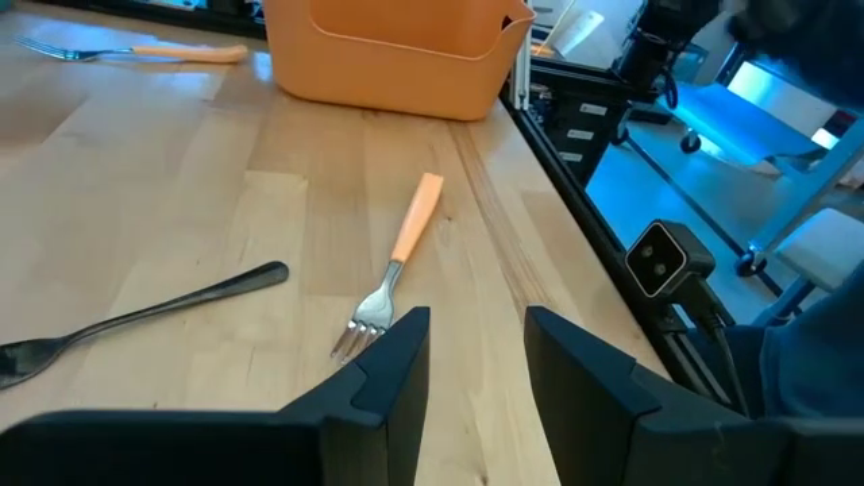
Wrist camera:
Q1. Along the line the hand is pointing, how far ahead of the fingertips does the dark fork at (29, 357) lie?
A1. Approx. 72 millimetres.

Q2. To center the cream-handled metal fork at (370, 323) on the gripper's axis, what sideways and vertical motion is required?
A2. Shift 49 millimetres left and 73 millimetres down.

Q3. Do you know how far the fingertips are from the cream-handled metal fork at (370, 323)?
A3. About 155 millimetres straight-line.

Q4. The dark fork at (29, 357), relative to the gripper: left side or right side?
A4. For the dark fork at (29, 357), it's left.

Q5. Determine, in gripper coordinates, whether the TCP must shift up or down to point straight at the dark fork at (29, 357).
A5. Shift down.

